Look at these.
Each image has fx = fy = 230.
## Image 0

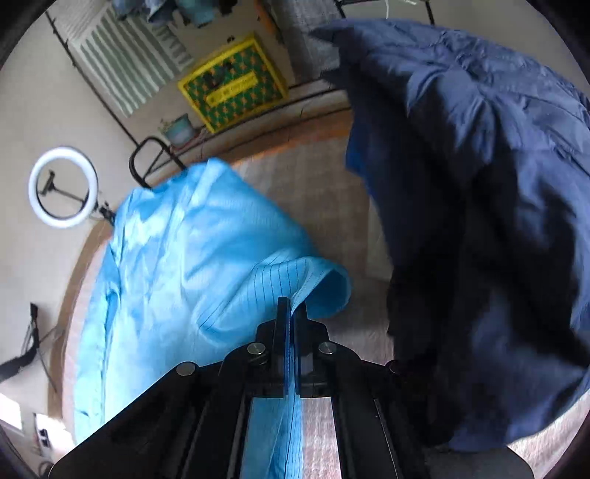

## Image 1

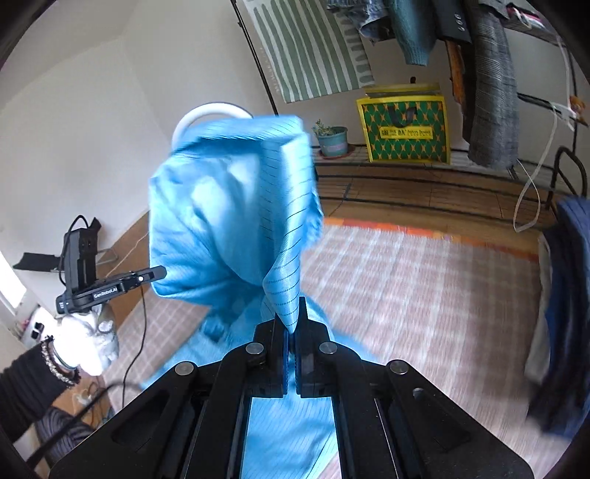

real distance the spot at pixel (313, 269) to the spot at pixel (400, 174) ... 95 centimetres
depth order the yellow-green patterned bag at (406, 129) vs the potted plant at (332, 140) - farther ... The potted plant
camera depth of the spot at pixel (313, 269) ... 42 centimetres
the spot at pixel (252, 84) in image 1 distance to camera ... 124 centimetres
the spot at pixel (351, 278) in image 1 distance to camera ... 37 centimetres
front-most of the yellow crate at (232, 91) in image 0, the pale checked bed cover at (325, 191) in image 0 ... The pale checked bed cover
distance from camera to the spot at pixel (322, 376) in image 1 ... 7 centimetres
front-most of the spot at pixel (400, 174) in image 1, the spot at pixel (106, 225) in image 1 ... The spot at pixel (400, 174) in image 1
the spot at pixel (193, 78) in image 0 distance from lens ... 59 centimetres
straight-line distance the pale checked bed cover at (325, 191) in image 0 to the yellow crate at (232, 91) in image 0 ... 68 centimetres
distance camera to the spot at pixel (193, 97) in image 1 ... 151 centimetres
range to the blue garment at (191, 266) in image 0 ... 24 centimetres
